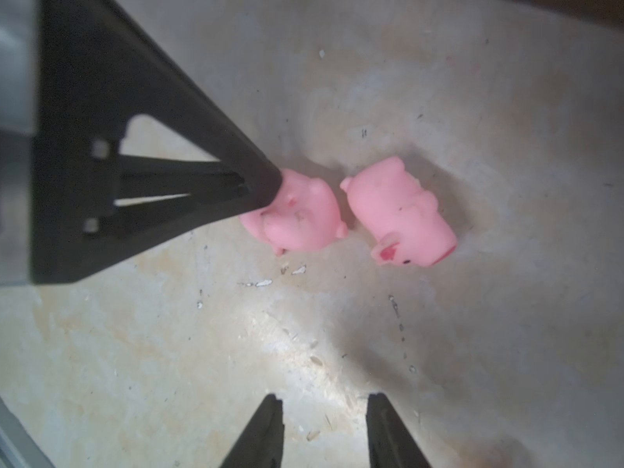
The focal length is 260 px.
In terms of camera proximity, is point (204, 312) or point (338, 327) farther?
point (204, 312)

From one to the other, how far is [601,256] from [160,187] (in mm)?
165

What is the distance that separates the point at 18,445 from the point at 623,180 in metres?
0.389

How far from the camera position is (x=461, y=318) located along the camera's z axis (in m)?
0.112

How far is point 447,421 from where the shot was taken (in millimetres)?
112

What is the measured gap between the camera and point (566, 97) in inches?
4.05

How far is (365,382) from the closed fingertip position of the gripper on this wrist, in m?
0.038

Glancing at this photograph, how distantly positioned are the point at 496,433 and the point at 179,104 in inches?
6.29

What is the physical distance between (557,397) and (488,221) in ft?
0.238

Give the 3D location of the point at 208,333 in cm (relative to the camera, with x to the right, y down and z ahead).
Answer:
(-5.9, 5.4, 15.3)

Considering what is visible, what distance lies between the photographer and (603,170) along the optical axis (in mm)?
98

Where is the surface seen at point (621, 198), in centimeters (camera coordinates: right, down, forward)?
(12.1, -1.3, 9.6)

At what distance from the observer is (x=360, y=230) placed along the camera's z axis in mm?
127

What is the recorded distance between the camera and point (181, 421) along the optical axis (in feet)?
0.514

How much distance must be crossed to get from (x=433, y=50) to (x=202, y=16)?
13.1 centimetres

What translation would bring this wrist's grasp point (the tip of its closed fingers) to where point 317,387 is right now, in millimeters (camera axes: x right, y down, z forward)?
(-7, 19, 39)

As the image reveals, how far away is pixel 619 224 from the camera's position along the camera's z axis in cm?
9.5

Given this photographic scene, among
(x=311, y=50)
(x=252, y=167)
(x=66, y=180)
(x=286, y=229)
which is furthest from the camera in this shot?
(x=311, y=50)

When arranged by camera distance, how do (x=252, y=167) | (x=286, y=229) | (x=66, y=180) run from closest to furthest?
(x=66, y=180) → (x=252, y=167) → (x=286, y=229)

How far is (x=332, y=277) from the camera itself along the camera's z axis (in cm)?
13.1

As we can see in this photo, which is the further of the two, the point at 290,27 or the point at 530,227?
the point at 290,27

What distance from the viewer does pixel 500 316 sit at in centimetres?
10.7

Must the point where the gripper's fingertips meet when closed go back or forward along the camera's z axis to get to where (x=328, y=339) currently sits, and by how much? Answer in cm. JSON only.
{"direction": "forward", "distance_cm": 3.9}

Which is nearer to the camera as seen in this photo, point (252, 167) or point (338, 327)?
point (252, 167)

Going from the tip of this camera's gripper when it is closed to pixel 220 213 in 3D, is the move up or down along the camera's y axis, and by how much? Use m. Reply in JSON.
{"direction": "up", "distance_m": 0.061}

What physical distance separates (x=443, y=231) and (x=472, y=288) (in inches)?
1.29

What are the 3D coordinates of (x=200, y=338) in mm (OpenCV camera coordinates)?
(-65, 57, 155)
